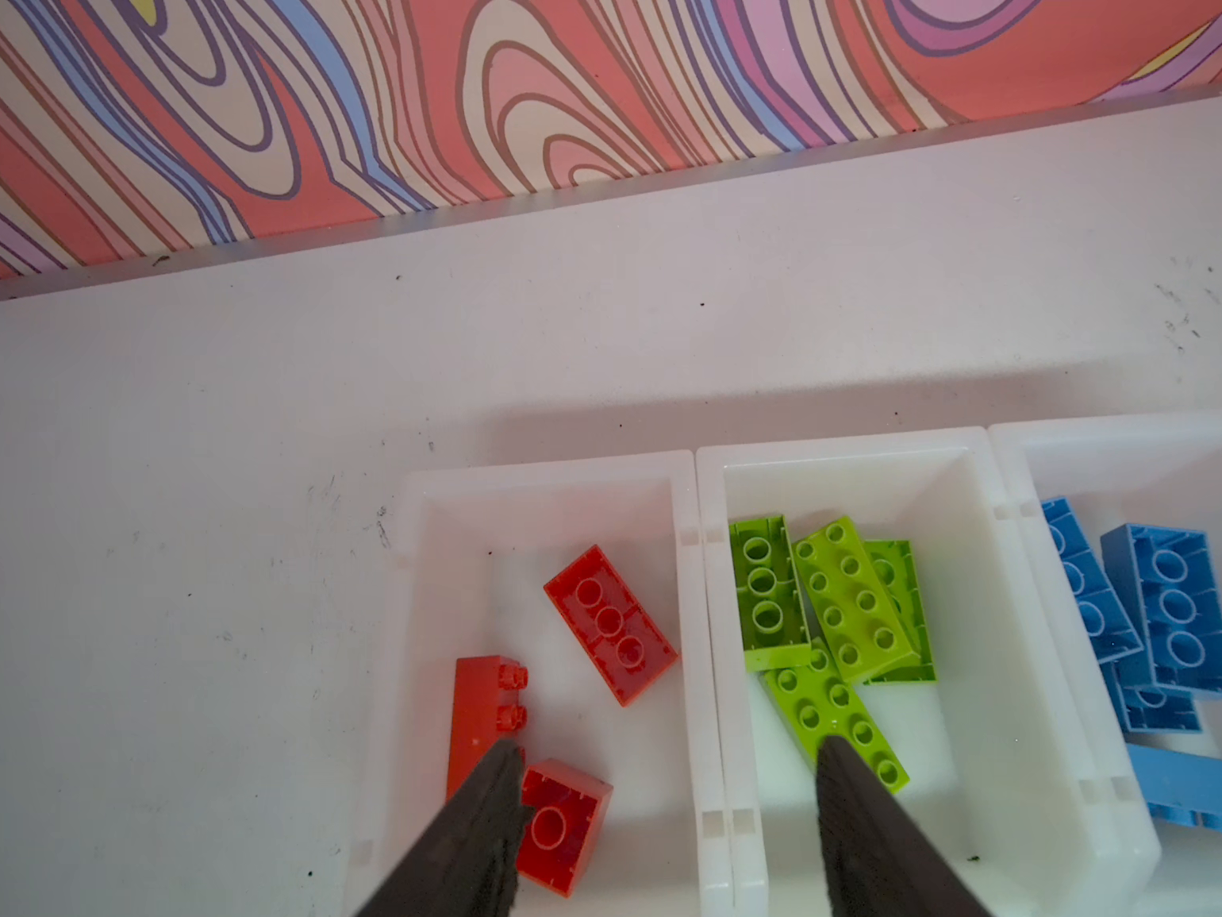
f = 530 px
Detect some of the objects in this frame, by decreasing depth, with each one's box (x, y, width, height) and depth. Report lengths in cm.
- green toy brick: [865, 540, 72, 144], 26.8 cm
- red toy brick: [544, 546, 134, 161], 24.5 cm
- green toy brick: [793, 517, 123, 167], 23.4 cm
- green toy brick: [761, 638, 148, 154], 23.4 cm
- green toy brick: [730, 516, 82, 156], 23.3 cm
- blue toy brick: [1100, 662, 101, 72], 23.3 cm
- red toy brick: [447, 656, 81, 143], 22.5 cm
- blue toy brick: [1043, 497, 100, 167], 22.3 cm
- red toy brick: [517, 759, 96, 139], 20.4 cm

